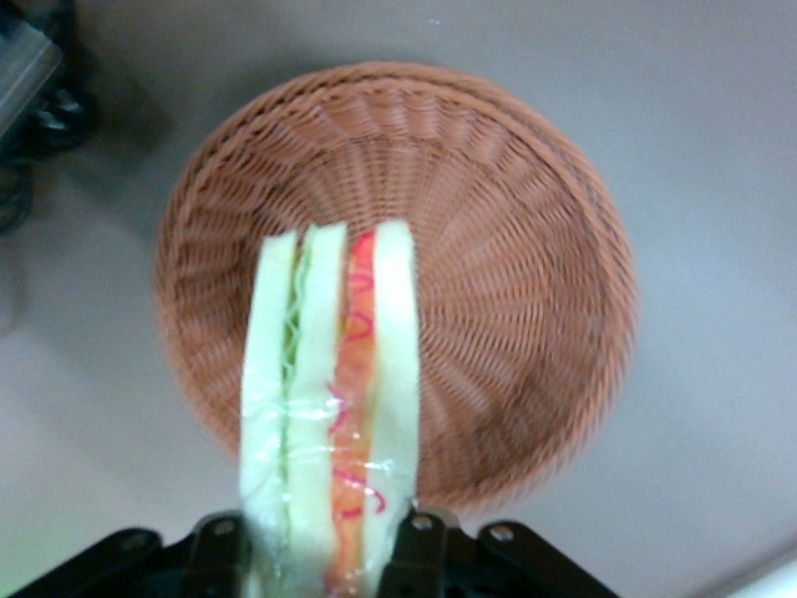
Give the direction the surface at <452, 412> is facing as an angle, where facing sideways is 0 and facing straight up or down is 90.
79°
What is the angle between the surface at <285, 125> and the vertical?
33°
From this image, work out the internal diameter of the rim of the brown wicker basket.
0.27 meters
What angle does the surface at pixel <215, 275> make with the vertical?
34°
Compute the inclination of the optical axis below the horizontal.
73°
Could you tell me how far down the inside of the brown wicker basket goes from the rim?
0.05 meters
